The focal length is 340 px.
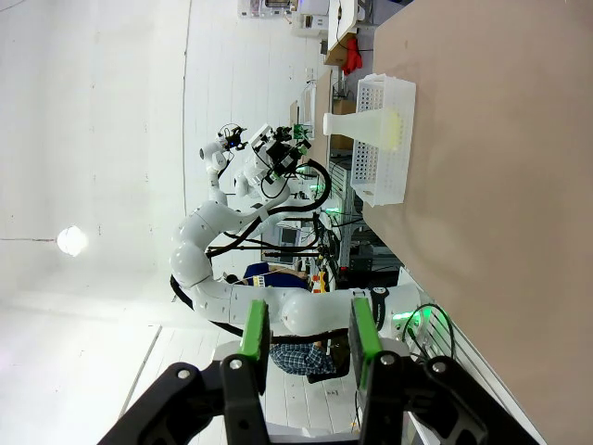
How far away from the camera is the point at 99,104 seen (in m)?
4.03

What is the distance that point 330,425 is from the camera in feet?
8.74

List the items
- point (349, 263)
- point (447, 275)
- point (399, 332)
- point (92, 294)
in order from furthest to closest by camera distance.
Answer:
point (92, 294)
point (349, 263)
point (399, 332)
point (447, 275)

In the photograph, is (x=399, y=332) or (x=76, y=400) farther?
(x=76, y=400)

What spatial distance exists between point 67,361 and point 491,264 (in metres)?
4.17

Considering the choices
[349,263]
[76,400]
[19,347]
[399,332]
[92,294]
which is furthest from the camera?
[92,294]

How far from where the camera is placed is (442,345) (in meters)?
0.77

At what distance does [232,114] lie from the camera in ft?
14.68

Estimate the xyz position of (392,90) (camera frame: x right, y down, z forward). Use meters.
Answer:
(0.192, -0.282, 0.627)

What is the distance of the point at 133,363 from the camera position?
125.15 inches

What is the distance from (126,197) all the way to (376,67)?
180.99 inches

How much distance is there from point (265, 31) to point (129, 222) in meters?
3.44

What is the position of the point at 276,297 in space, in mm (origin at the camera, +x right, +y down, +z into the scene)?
(-58, 183, 876)

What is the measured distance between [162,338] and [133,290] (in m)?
1.21

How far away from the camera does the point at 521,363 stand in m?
0.33

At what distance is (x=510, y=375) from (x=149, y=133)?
4884 mm

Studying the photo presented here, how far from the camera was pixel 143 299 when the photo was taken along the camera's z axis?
426.7 cm

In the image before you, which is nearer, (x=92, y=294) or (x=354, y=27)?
(x=354, y=27)

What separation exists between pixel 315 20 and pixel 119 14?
2.83 meters

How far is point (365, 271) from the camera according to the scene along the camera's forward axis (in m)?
2.17

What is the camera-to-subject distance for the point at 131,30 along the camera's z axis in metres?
3.75

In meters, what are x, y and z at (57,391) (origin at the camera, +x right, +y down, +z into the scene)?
(-2.527, 1.716, 2.563)

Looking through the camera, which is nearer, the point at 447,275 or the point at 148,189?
the point at 447,275
